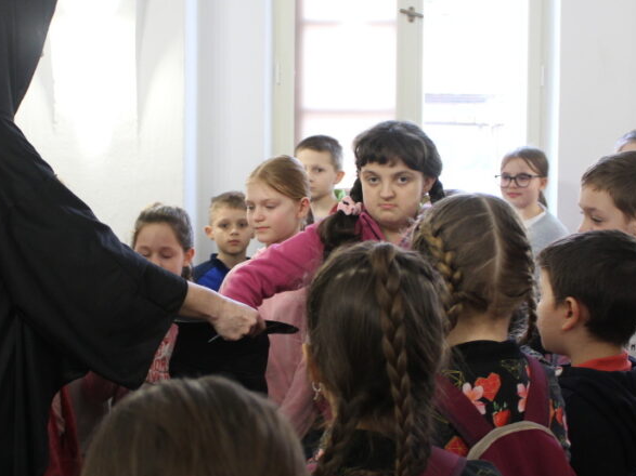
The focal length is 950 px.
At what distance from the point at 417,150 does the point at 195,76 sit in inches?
132

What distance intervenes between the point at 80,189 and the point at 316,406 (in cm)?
380

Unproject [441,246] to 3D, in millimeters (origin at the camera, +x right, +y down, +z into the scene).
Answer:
(213, 14, 1650)

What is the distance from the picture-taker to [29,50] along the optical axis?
6.86 ft

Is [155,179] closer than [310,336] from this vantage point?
No

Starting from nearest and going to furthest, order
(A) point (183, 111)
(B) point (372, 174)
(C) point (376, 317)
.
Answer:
(C) point (376, 317) < (B) point (372, 174) < (A) point (183, 111)

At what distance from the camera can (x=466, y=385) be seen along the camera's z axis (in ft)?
4.98

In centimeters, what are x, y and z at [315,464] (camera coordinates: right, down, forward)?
(0, 30, 125)

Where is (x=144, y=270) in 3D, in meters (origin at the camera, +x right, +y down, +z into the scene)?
(-0.36, 0.07, 1.95)

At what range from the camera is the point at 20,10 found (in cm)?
204

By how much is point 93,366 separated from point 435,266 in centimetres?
74

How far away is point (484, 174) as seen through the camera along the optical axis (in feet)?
19.0

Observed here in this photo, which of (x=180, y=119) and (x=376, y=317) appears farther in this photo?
(x=180, y=119)

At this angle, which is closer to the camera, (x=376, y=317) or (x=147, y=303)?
(x=376, y=317)

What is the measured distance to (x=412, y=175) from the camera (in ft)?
7.83

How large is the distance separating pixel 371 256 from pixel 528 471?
0.46 m

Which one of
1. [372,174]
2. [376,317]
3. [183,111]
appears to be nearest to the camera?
[376,317]

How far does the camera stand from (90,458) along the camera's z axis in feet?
2.90

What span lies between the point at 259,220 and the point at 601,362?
1.50 m

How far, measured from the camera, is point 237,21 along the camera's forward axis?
18.6ft

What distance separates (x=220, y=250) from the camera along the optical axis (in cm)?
389

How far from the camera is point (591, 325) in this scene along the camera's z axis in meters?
1.88

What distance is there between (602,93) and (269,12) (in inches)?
78.2
